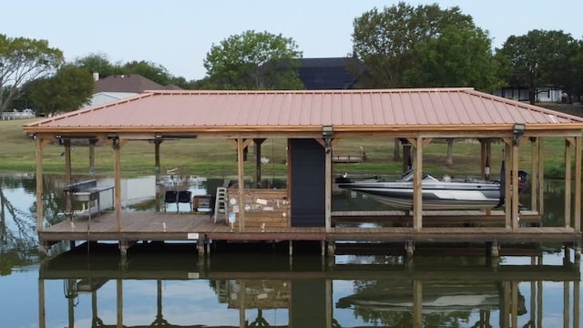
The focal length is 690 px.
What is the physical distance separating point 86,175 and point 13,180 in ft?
11.8

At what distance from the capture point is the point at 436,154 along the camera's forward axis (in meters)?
37.3

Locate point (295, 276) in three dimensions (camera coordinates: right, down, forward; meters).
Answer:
(0.08, 2.21, 13.50)

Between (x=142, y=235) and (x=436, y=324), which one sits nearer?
(x=436, y=324)

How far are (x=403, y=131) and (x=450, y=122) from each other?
1023 millimetres

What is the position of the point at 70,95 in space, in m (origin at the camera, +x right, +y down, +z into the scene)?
(-17.88, -5.57, 55.62)

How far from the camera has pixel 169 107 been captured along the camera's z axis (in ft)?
52.7

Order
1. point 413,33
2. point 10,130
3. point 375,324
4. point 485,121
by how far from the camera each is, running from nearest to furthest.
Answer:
point 375,324, point 485,121, point 413,33, point 10,130

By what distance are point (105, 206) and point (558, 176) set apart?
2215 centimetres

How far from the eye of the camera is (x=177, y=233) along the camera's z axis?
1460cm

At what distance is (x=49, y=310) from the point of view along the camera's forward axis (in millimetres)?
11547

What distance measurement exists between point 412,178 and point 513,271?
367 centimetres

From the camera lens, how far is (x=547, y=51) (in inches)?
2709

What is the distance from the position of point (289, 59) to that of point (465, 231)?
36.8 meters

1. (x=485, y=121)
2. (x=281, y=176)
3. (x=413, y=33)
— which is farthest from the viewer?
(x=413, y=33)

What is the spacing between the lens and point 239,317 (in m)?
11.1

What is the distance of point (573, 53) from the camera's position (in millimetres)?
61781

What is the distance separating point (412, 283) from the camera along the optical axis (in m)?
13.1

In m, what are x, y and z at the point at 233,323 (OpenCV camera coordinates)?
(-0.90, 2.50, 10.73)

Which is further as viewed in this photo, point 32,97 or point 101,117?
point 32,97

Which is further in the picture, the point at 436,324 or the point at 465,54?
the point at 465,54

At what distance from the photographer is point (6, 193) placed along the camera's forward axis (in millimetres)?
26969

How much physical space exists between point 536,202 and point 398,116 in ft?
20.7
